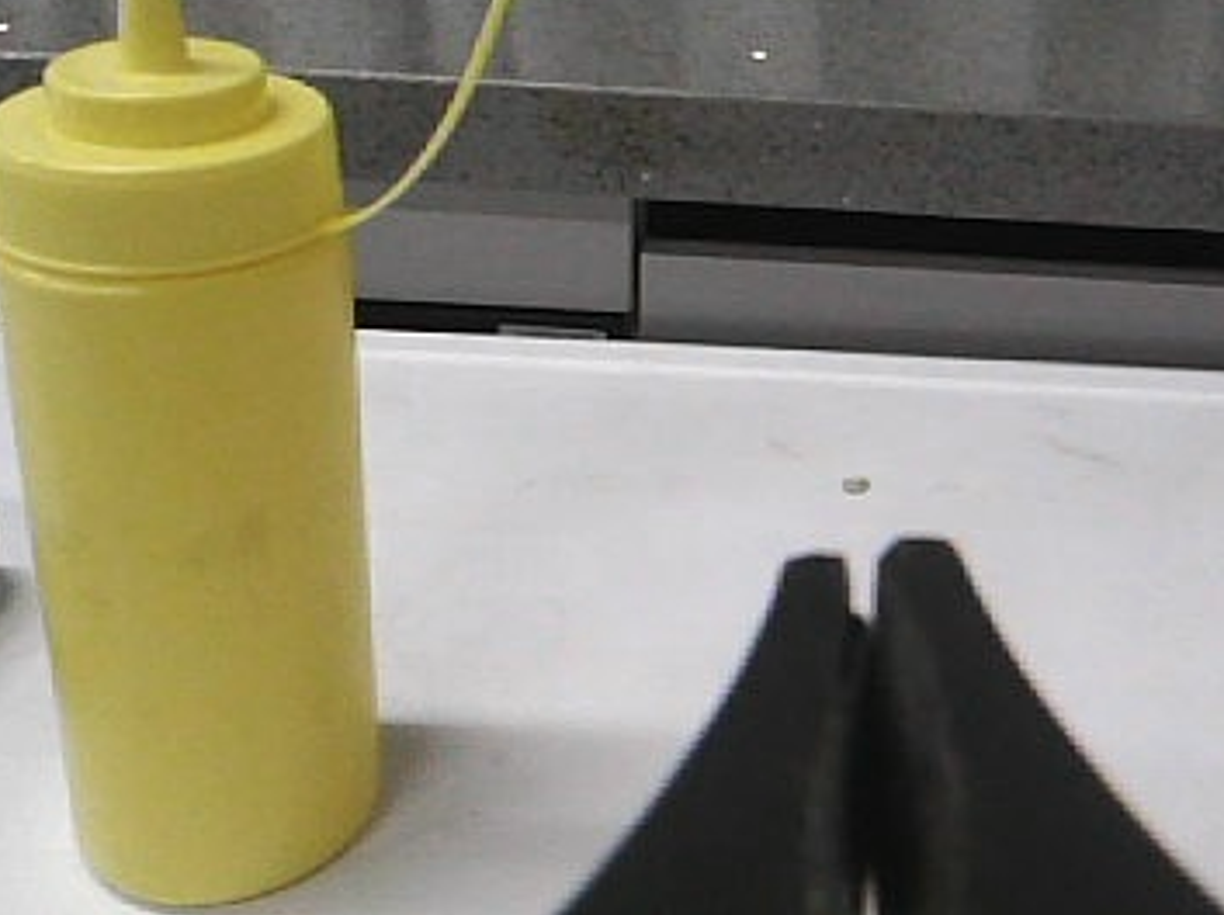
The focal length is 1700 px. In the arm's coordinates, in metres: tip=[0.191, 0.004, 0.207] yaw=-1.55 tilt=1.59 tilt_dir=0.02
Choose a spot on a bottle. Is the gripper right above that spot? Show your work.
Bottle: pixel (171, 261)
Where the gripper would land: below the image
Gap right in the image: about -0.124 m
Gap up in the image: about 0.179 m
Image right, in the arm's axes = (cos(yaw), sin(yaw)) = (cos(-1.55), sin(-1.55)) = (0.021, -1.000)
Image up, in the arm's axes = (-sin(yaw), cos(yaw)) = (1.000, 0.021)
Move = gap right * image right + gap up * image up = -0.124 * (0.021, -1.000) + 0.179 * (1.000, 0.021) = (0.176, 0.128) m
Target = tip + move = (0.191, 0.004) + (0.176, 0.128) = (0.367, 0.132) m
Distance to move = sqrt(0.176^2 + 0.128^2) = 0.218 m
Lined up (within 0.02 m)? 0.218 >= 0.02, so no
